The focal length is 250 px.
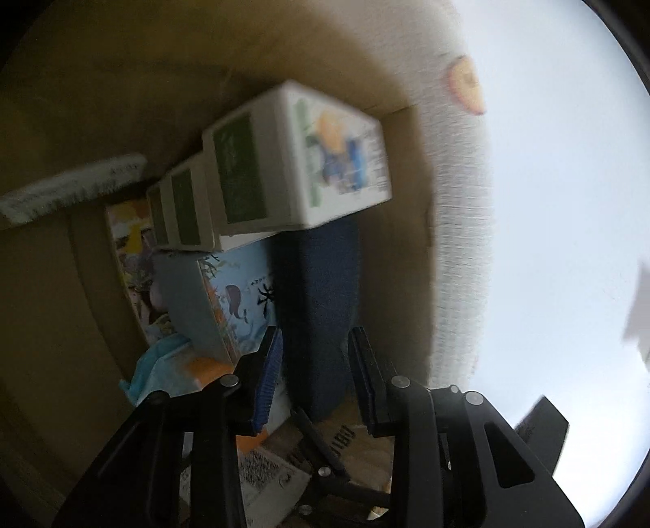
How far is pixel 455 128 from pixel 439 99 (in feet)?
0.092

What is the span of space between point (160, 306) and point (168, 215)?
63 mm

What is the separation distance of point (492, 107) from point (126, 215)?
35.9 centimetres

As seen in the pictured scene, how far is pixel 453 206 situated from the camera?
182 mm

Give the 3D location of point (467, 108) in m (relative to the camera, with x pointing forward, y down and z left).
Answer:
(0.154, -0.140, -0.125)

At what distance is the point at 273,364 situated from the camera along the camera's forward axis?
0.097 metres

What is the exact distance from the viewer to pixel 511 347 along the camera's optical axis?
0.989 ft

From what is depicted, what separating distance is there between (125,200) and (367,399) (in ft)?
0.557

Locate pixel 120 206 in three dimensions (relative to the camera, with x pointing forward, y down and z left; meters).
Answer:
(0.115, -0.040, 0.127)

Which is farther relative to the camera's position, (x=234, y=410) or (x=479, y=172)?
(x=479, y=172)

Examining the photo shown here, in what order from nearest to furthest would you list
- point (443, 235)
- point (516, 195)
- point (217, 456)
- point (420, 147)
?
point (217, 456)
point (420, 147)
point (443, 235)
point (516, 195)

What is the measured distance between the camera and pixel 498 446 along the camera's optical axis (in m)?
0.047

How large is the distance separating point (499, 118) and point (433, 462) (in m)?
0.320

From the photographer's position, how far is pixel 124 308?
0.128m

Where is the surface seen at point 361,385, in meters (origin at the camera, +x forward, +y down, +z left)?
(0.087, 0.043, -0.015)

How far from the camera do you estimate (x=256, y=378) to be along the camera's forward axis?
0.083 m

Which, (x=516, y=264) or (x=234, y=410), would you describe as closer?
(x=234, y=410)

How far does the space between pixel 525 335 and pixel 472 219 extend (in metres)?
0.256

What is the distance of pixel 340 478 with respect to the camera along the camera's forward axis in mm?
133

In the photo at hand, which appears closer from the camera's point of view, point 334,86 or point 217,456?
point 217,456

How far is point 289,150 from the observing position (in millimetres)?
75

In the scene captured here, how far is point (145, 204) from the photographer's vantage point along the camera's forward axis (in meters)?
0.129

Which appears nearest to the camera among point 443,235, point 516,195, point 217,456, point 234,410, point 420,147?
point 217,456
